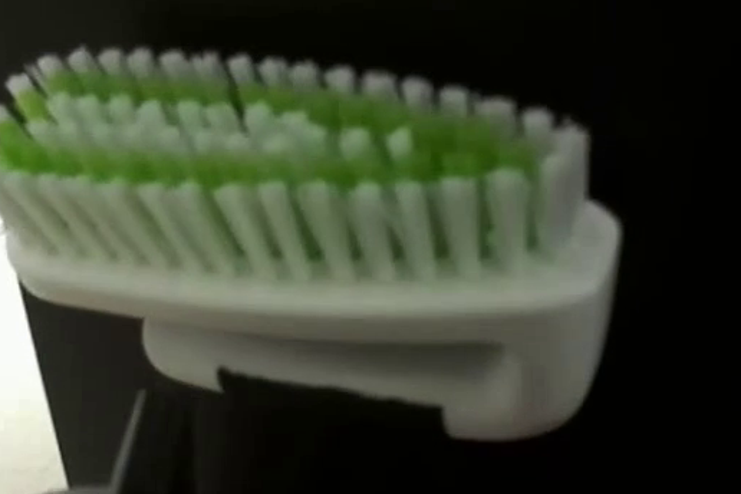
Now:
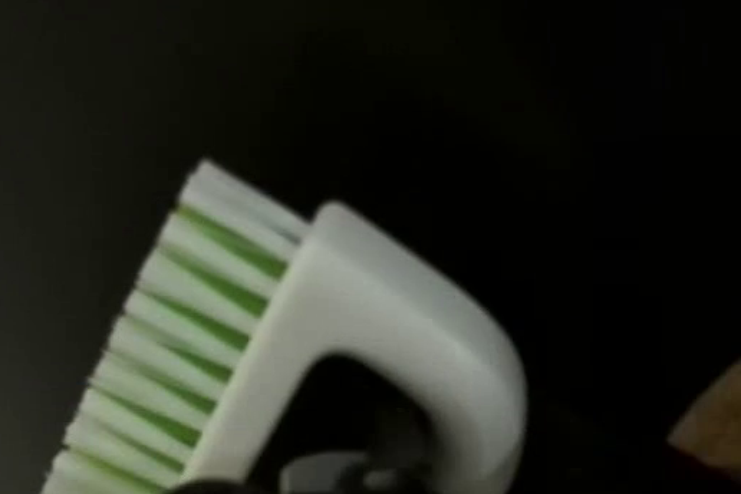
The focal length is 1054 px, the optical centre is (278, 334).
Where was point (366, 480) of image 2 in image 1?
on the gripper
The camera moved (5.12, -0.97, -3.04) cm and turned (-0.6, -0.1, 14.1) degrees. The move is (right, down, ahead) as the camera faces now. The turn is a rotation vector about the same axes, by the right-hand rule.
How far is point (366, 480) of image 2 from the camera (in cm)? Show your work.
Match in image 1: it moves with the camera, so can't triangulate
Depth: about 12.8 cm
